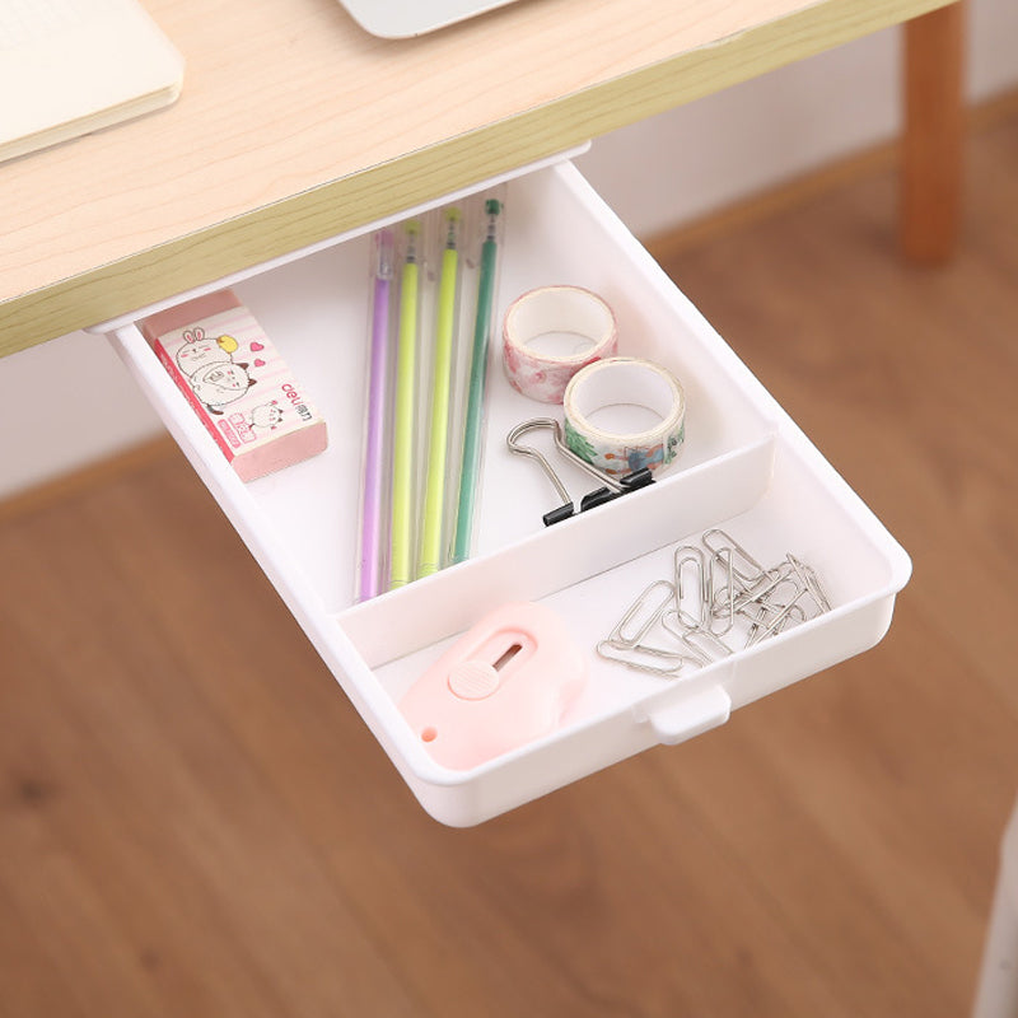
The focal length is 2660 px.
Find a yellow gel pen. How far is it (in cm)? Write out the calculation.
Position in the image: (440, 402)
Endpoints: (425, 575), (453, 209)
Apparent size = sqrt((453 - 425)**2 + (575 - 209)**2) = 367 px
Physical size ~ 12.1 cm
Depth = focal length * physical size / apparent size = 2660 * 12.1 / 367 = 87.7 cm
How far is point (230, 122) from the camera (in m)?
0.850
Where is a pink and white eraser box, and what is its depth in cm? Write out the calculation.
Position in the image: (237, 384)
Endpoints: (176, 308), (298, 461)
Apparent size = sqrt((298 - 176)**2 + (461 - 308)**2) = 196 px
Physical size ~ 6.3 cm
Depth = focal length * physical size / apparent size = 2660 * 6.3 / 196 = 85.5 cm
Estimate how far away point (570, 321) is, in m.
0.895
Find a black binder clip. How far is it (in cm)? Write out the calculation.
Position in the image: (568, 453)
Endpoints: (508, 435), (619, 496)
Apparent size = sqrt((619 - 508)**2 + (496 - 435)**2) = 127 px
Physical size ~ 4.0 cm
Depth = focal length * physical size / apparent size = 2660 * 4.0 / 127 = 83.8 cm
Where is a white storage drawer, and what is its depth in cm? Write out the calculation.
Position in the image: (514, 500)
Endpoints: (107, 328), (883, 621)
Apparent size = sqrt((883 - 107)**2 + (621 - 328)**2) = 829 px
Physical size ~ 26.2 cm
Depth = focal length * physical size / apparent size = 2660 * 26.2 / 829 = 84.1 cm
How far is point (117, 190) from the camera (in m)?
0.833
